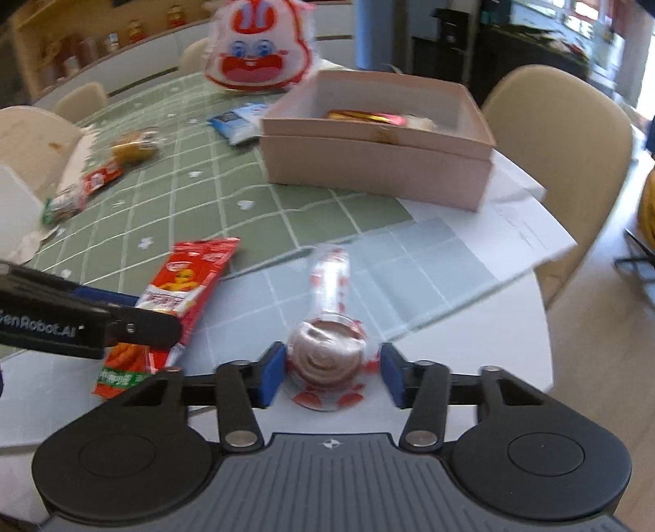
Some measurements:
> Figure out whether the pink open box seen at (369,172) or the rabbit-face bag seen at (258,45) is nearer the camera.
the pink open box
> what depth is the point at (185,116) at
44.5 centimeters
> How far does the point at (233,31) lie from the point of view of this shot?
38.8 centimeters
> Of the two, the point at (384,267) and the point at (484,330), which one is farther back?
the point at (384,267)
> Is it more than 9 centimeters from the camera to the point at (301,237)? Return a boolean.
true
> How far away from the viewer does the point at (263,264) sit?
21.4 centimeters
